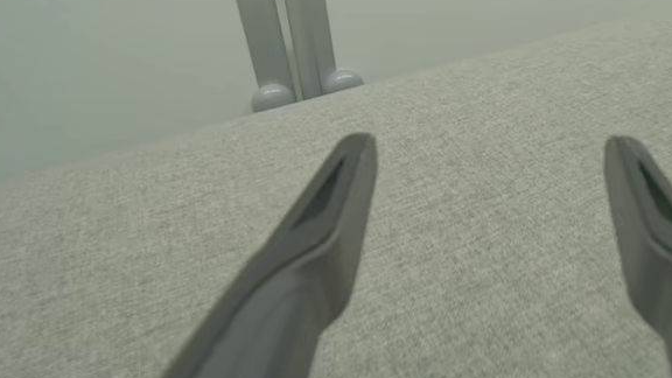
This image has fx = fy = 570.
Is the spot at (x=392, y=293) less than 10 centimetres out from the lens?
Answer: no
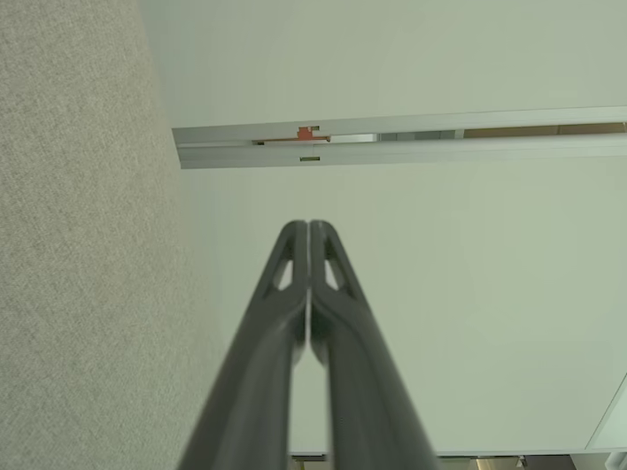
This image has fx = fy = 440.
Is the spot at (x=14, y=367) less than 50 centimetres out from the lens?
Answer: yes
